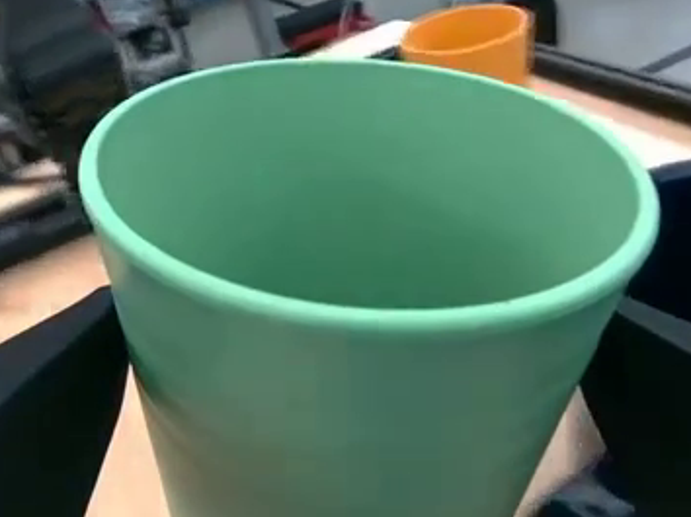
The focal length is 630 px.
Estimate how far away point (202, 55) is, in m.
3.26
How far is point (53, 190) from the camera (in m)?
0.53
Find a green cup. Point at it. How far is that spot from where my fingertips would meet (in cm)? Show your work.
Where the fingertips would meet: pixel (348, 311), depth ≈ 10.9 cm
Green cup: pixel (373, 219), depth ≈ 14.5 cm
Ahead = object depth - fingertip depth = 14.5 - 10.9 = 3.6 cm
Right of the fingertips ≈ 0.9 cm
Down from the fingertips ≈ -1.5 cm
Distance = sqrt(ahead^2 + right^2 + down^2) = sqrt(3.6^2 + 0.9^2 + (-1.5)^2) = 4.0 cm
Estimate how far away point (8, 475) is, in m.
0.07
